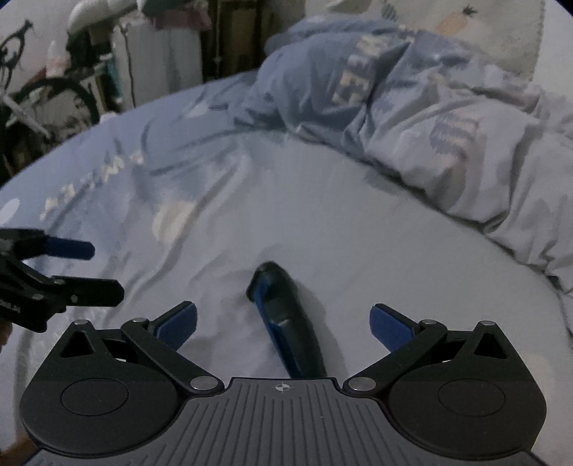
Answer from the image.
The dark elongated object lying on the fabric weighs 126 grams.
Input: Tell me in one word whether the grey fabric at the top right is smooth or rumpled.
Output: Rumpled
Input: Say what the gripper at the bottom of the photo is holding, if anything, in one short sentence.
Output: The gripper isn't holding anything.
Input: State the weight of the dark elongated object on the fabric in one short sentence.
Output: It weighs 126 grams.
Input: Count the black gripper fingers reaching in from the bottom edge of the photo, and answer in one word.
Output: Two
Input: In the actual world, the spot at (x=161, y=60) is how far from the shaver at (x=286, y=322)?
Output: 1097 mm or so.
